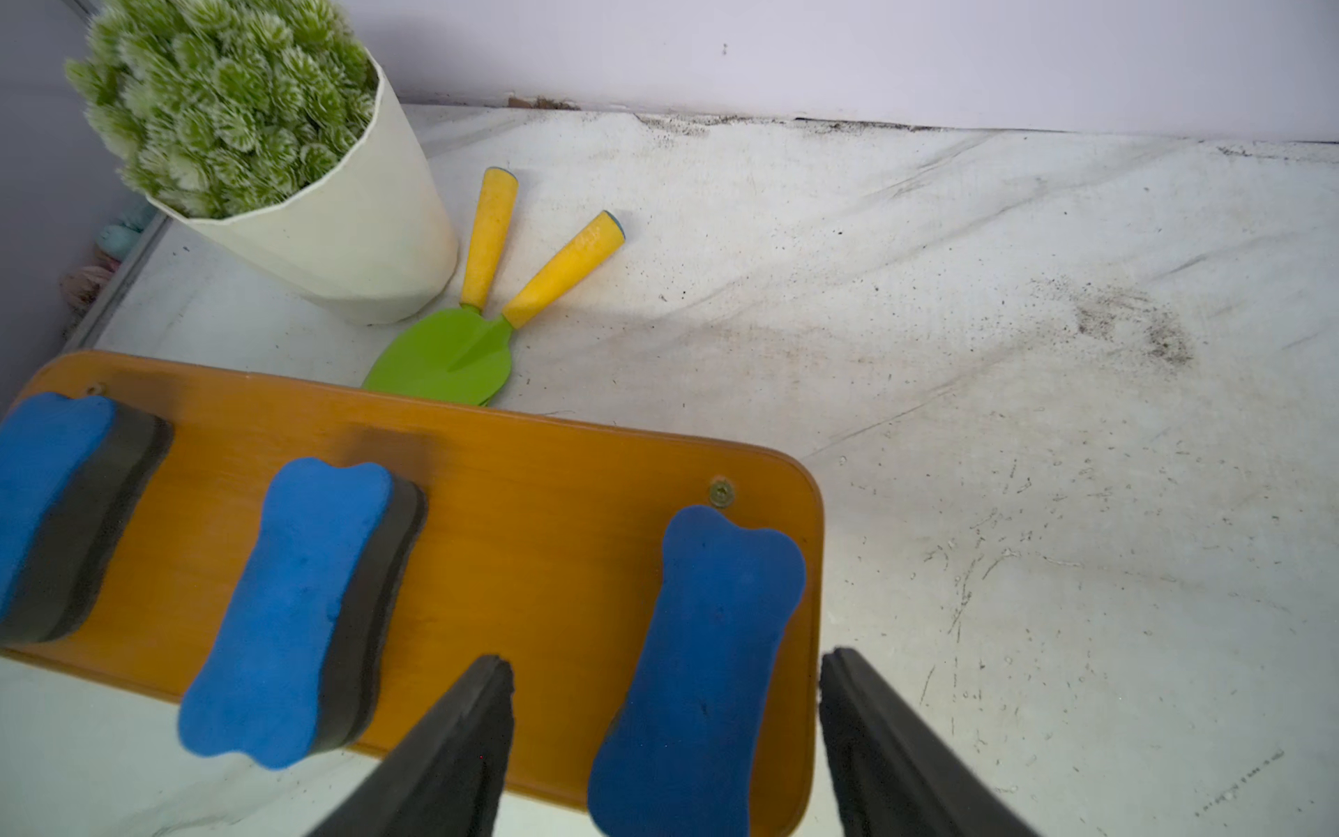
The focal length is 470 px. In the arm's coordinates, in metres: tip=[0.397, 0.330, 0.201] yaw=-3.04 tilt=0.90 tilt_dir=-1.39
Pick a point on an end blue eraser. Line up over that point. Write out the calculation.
End blue eraser: at (713, 616)
Going straight down, the gripper lands at: (671, 672)
Gap right in the picture: about 0.010 m
Gap up in the picture: about 0.012 m
Picture right, in the arm's axes = (cos(yaw), sin(yaw)) = (cos(-3.04), sin(-3.04)) = (-0.995, -0.101)
Picture up, in the arm's axes = (-sin(yaw), cos(yaw)) = (0.101, -0.995)
Move = gap right * picture right + gap up * picture up = 0.010 * (-0.995, -0.101) + 0.012 * (0.101, -0.995) = (-0.009, -0.013) m
Target = tip + move = (0.397, 0.330) + (-0.009, -0.013) = (0.388, 0.317) m
Length of the move = sqrt((-0.009)^2 + (-0.013)^2) = 0.016 m
Lined up before the move (within 0.02 m)? 0.016 < 0.02, so yes
